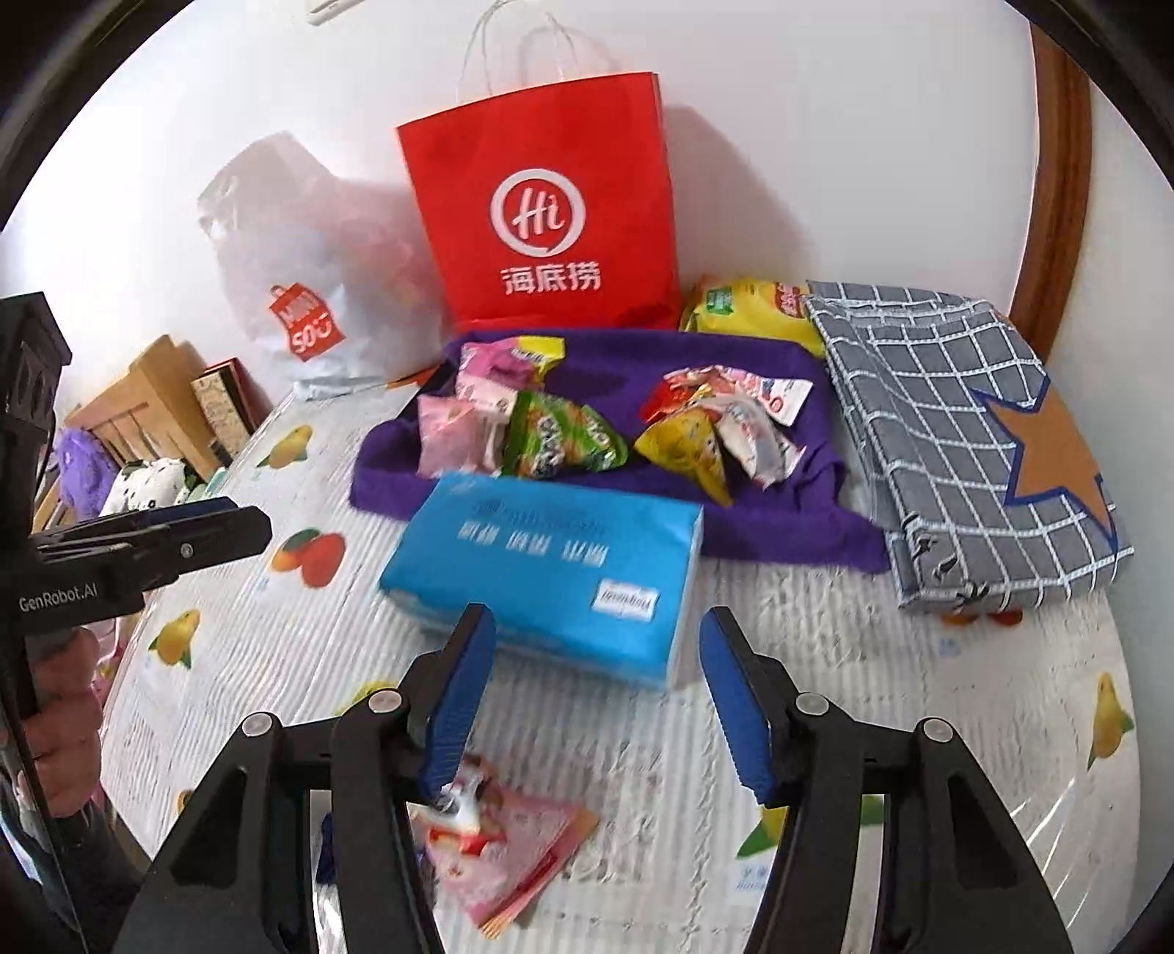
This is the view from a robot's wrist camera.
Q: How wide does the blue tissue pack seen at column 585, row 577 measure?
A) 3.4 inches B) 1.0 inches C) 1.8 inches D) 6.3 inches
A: A
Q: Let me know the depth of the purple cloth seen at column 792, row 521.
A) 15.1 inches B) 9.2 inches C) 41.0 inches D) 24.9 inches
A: B
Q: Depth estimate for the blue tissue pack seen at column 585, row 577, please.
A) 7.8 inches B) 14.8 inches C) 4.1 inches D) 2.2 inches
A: A
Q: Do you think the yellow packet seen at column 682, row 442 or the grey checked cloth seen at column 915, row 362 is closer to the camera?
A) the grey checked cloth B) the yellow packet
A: B
